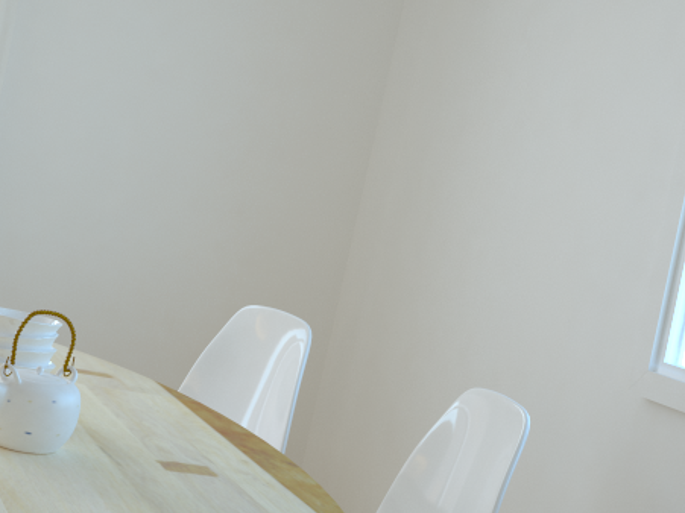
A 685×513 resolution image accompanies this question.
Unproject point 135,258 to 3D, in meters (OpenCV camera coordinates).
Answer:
(-0.72, 0.01, 4.70)

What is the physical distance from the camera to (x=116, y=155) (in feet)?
15.2

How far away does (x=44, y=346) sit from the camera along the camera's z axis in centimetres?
233

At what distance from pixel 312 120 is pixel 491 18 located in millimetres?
863

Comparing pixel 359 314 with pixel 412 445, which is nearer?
pixel 412 445

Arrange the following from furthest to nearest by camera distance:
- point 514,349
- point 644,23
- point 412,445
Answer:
point 412,445
point 514,349
point 644,23

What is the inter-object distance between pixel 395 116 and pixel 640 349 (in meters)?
1.84

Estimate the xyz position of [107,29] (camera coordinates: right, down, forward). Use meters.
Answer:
(-0.81, -0.78, 4.56)

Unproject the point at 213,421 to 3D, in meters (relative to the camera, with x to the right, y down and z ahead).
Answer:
(-0.25, 0.32, 2.65)

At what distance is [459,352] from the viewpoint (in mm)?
4135

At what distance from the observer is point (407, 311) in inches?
177

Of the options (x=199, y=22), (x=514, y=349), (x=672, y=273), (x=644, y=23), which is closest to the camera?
(x=672, y=273)

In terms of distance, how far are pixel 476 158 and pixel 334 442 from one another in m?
1.21

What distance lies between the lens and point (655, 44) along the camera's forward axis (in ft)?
11.4

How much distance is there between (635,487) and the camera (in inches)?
128

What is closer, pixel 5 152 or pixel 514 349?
pixel 514 349

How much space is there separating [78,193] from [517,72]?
1560mm

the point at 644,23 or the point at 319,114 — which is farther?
the point at 319,114

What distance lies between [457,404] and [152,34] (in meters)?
2.34

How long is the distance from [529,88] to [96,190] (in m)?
1.55

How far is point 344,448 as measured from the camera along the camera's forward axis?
187 inches

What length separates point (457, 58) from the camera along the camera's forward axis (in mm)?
4493

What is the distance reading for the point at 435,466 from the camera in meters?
2.71
